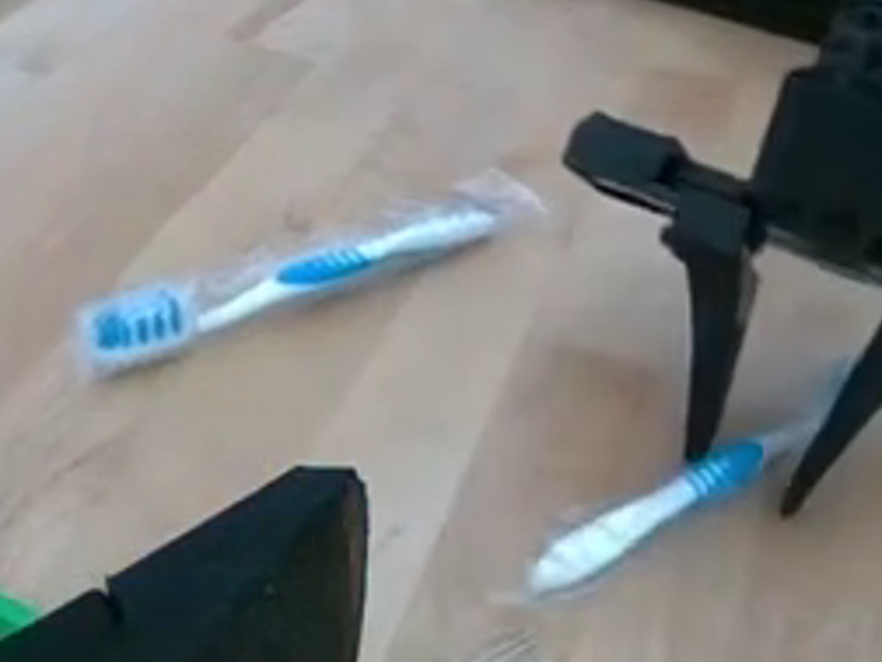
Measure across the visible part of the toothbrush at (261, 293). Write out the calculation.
Physical span ≈ 15.4 cm
Opposite edges: (81, 342), (490, 233)
Span in pixels = √((490 − 81)² + (342 − 233)²) = 423 px
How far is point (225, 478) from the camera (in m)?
0.338
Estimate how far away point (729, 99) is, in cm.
55.1
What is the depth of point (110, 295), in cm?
38.7
